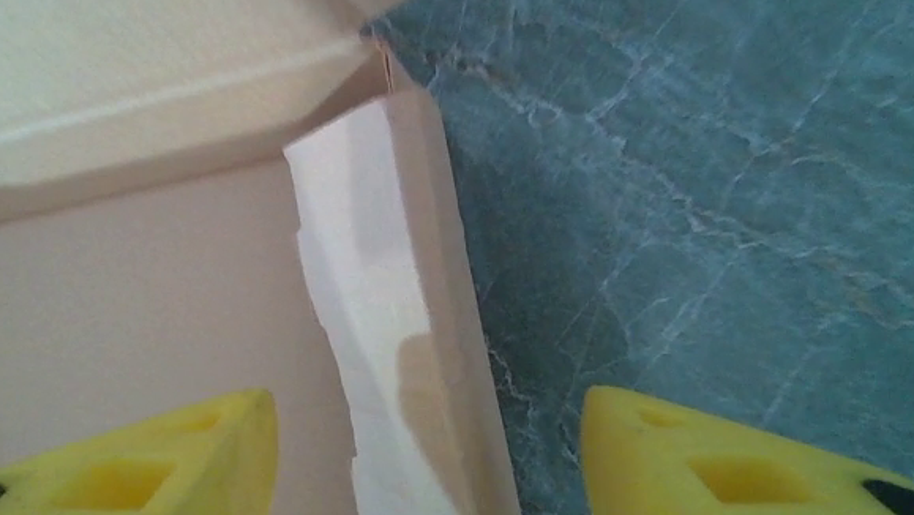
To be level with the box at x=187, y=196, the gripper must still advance 53 mm.
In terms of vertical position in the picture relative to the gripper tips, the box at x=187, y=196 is further up.
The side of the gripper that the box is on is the left.
